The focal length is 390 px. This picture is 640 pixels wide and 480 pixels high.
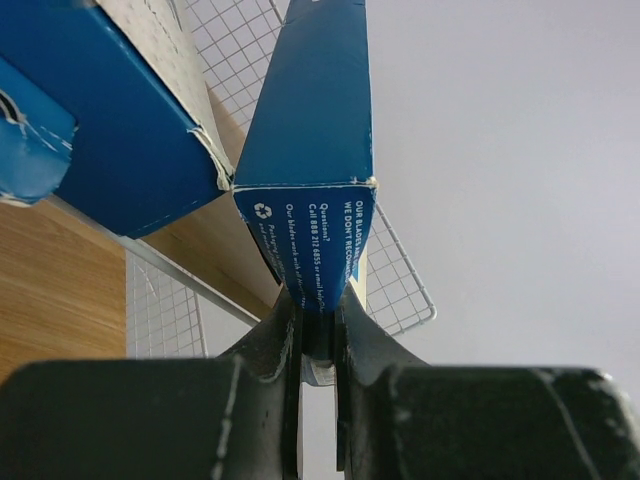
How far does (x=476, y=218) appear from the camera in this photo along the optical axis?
480 millimetres

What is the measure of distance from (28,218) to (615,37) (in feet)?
1.991

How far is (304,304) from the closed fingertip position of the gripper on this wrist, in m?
0.038

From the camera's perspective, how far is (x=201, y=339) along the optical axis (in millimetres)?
294

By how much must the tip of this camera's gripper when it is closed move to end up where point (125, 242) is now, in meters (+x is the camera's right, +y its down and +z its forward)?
(-0.055, -0.018, -0.039)

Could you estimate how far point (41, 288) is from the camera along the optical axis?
0.859ft

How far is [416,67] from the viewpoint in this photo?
1.504 ft

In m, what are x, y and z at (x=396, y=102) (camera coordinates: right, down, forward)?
(0.084, -0.166, 0.466)

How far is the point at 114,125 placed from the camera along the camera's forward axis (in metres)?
0.071

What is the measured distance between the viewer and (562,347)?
49.7 centimetres

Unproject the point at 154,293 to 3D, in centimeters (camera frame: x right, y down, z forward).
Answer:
(-14.6, 4.4, 33.3)

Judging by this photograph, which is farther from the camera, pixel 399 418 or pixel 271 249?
pixel 271 249

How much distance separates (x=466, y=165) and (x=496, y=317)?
0.197 meters

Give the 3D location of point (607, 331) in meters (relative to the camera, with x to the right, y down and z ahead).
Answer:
(0.356, 0.114, 0.490)

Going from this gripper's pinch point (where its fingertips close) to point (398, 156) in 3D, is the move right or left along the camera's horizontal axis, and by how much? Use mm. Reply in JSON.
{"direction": "right", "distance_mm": 90}

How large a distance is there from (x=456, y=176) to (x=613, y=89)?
202 mm

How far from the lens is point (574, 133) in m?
0.458

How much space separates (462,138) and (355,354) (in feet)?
1.455

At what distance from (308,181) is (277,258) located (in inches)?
0.98

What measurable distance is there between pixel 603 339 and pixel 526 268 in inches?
5.40

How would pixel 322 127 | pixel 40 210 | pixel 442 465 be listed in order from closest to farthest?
pixel 442 465 → pixel 322 127 → pixel 40 210

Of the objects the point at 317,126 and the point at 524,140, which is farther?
the point at 524,140

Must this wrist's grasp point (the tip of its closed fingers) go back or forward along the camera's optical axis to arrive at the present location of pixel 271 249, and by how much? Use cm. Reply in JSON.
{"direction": "back", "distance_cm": 6.1}

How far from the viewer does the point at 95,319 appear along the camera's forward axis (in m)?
0.292

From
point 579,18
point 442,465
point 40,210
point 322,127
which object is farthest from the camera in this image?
point 579,18

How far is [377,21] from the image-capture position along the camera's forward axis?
45.3 cm

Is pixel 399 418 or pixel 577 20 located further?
pixel 577 20
